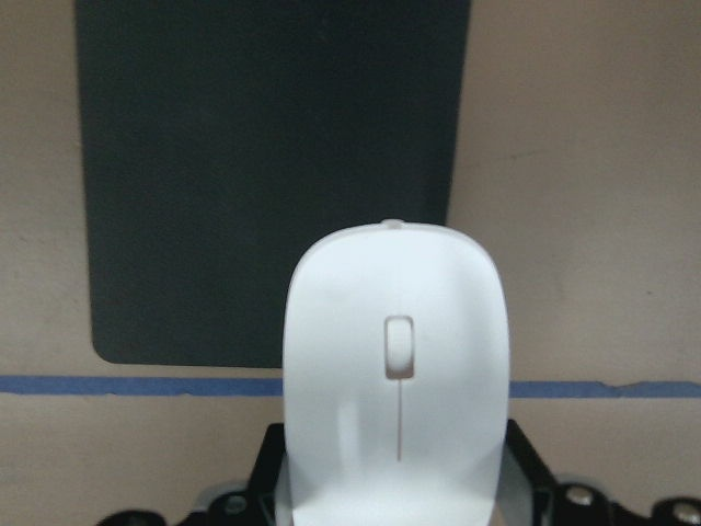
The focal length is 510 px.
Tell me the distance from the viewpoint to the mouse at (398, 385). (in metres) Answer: 0.158 metres
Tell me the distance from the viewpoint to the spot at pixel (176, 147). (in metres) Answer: 0.221 metres
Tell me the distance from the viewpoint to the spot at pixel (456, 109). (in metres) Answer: 0.230 metres
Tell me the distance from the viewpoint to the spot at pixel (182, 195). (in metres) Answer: 0.226 metres
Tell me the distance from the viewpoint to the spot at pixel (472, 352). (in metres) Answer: 0.157 metres
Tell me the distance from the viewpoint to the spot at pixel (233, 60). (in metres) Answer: 0.214 metres
